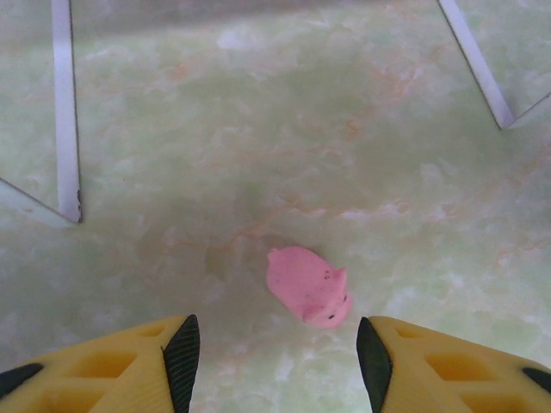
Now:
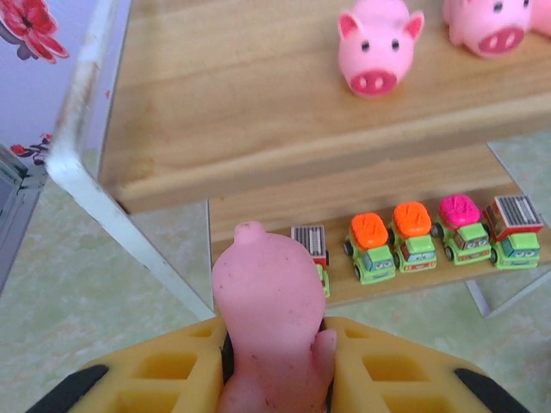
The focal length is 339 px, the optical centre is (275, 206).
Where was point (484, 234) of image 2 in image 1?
out of view
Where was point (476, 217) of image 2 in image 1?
out of view
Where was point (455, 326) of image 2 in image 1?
[456, 144]
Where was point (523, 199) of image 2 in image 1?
out of view
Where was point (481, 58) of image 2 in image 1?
out of view
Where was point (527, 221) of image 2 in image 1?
out of view
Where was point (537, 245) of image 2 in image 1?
out of view
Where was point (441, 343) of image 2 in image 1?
[430, 171]
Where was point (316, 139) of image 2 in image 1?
out of view
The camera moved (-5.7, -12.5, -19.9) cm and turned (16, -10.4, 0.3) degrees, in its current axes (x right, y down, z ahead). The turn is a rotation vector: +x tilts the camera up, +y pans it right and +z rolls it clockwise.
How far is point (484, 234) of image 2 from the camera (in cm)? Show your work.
Same point in image 1: out of view, so can't triangulate
Estimated depth ~ 25.5 cm
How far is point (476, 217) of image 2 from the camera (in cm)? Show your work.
Same point in image 1: out of view, so can't triangulate
Estimated depth ~ 26.2 cm
